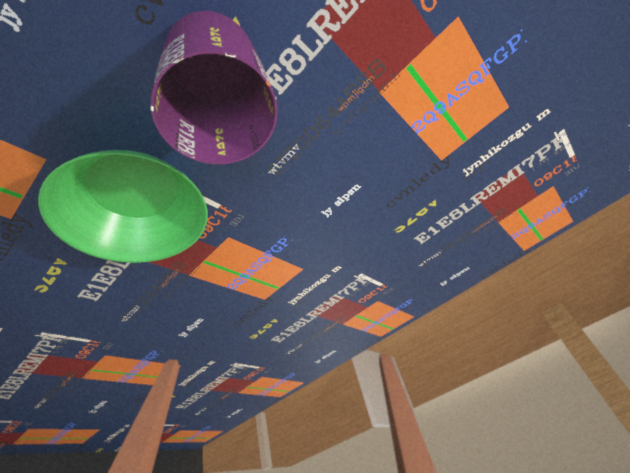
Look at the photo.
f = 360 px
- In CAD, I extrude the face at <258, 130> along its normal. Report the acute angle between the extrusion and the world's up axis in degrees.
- 88 deg
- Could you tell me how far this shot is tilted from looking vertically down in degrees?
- 50 deg
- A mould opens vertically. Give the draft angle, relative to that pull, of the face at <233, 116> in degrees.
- 4 deg
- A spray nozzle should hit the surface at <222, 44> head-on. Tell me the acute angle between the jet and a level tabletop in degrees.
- 2 deg
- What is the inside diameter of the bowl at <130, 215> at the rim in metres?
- 0.118 m
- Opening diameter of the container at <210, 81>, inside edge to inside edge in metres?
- 0.069 m
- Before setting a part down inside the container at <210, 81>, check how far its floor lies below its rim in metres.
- 0.074 m
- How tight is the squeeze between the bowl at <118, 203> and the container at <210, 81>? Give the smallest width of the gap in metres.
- 0.037 m
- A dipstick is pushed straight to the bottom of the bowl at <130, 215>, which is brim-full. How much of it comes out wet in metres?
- 0.035 m
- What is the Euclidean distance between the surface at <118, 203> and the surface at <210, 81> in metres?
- 0.142 m
